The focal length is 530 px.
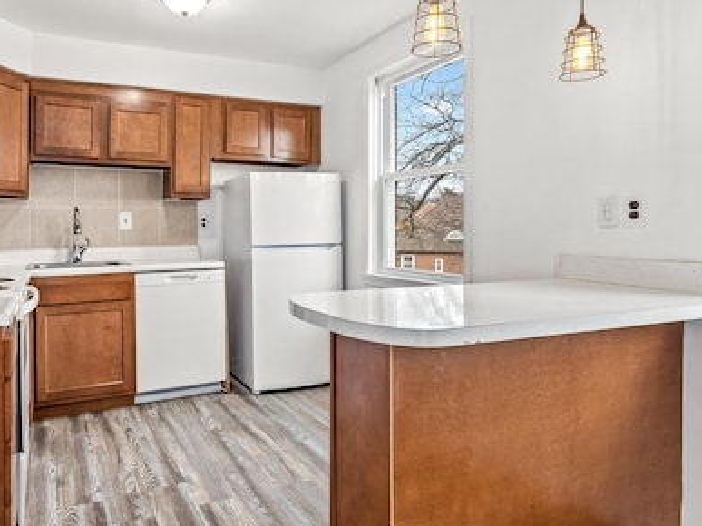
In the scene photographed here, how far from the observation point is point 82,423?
2.89 meters

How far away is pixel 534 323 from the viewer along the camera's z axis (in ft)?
4.32

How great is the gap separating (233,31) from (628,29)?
2177 millimetres

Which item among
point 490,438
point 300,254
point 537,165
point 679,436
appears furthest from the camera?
point 300,254

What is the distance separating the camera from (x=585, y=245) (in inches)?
88.3

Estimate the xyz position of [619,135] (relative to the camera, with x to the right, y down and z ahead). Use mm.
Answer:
(962, -475, 2102)

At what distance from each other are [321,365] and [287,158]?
5.04 ft

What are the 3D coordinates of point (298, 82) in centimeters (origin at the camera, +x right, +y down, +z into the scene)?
(-42, -138, 399)

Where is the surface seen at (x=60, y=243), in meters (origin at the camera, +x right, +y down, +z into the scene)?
(-2.00, -0.13, 3.39)

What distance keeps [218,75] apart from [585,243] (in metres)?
2.66

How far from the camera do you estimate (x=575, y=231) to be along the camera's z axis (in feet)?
7.48

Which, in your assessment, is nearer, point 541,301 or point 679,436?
point 541,301

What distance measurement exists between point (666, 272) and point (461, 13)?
5.35 ft

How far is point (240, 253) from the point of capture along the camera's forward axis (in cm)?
363

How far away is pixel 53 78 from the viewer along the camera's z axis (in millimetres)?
3070

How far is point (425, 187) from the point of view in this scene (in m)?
3.30

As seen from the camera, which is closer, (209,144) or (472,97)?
(472,97)

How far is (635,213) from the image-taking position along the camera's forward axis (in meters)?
2.06

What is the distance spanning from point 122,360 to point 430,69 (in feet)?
8.40

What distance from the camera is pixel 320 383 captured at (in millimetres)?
3765

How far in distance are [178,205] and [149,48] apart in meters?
1.13

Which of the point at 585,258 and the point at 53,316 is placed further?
the point at 53,316

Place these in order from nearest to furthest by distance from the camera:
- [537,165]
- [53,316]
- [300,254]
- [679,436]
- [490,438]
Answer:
1. [490,438]
2. [679,436]
3. [537,165]
4. [53,316]
5. [300,254]
